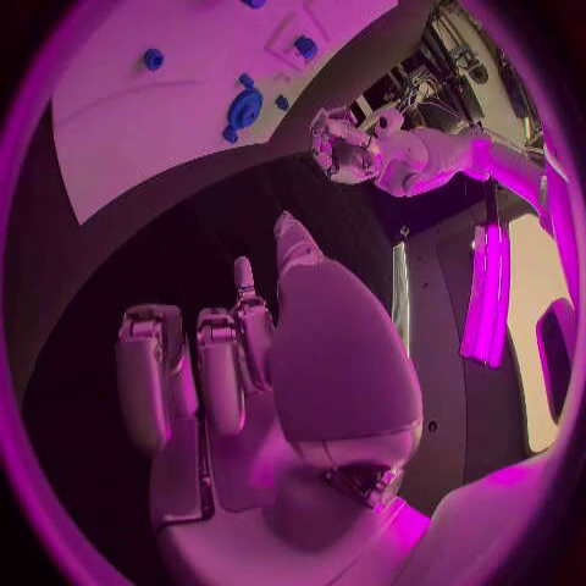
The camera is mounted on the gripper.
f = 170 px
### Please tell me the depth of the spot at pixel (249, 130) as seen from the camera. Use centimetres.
25.3

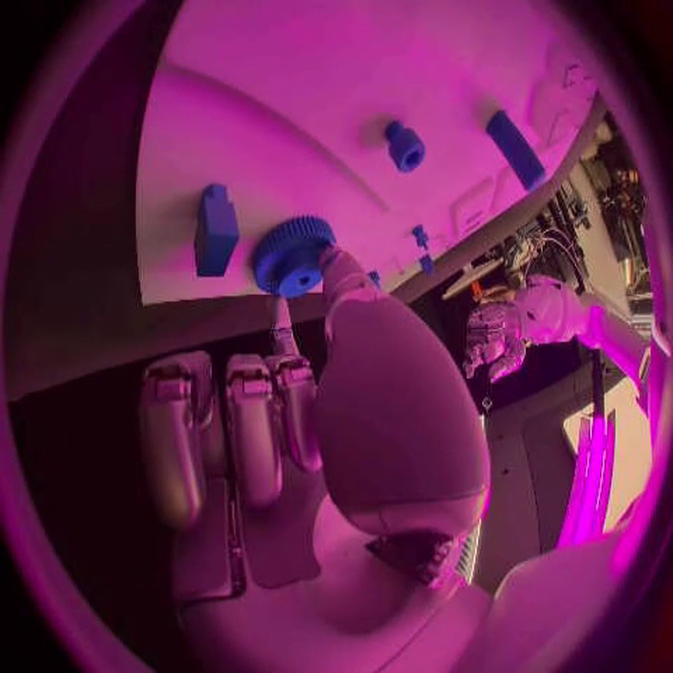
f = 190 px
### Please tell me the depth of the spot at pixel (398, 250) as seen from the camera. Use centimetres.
20.6

